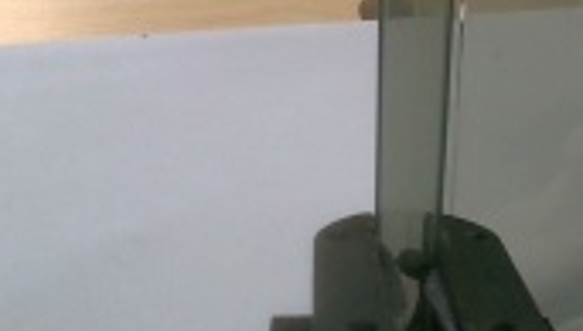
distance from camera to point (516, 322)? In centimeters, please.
About 7.5 cm
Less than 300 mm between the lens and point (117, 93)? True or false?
True
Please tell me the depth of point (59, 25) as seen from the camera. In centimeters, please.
About 28.4 cm
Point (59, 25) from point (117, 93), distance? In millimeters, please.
About 65 mm
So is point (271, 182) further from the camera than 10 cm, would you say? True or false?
True
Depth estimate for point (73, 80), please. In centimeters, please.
About 23.4 cm
